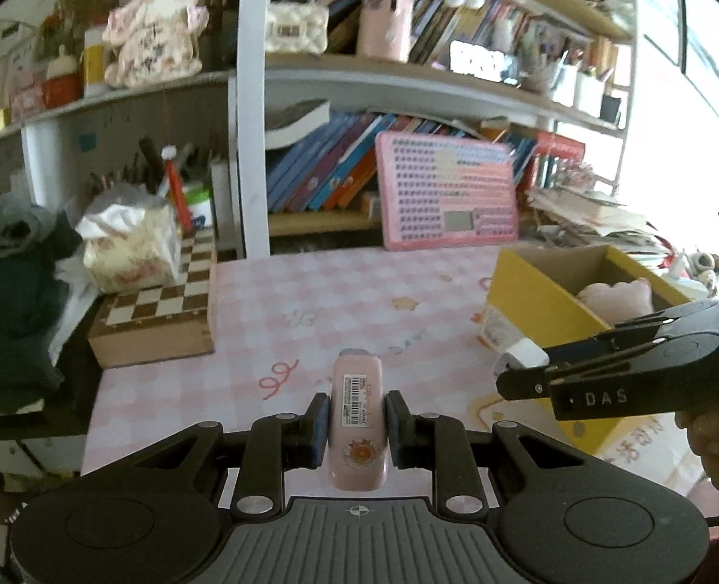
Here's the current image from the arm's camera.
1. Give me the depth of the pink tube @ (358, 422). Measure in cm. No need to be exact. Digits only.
13
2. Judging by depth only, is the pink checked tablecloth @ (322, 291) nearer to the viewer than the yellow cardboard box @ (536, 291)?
No
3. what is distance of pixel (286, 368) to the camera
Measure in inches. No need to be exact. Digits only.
14
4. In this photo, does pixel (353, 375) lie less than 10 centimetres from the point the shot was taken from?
No
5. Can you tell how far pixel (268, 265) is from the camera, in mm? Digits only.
557
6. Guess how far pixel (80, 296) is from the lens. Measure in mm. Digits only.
352
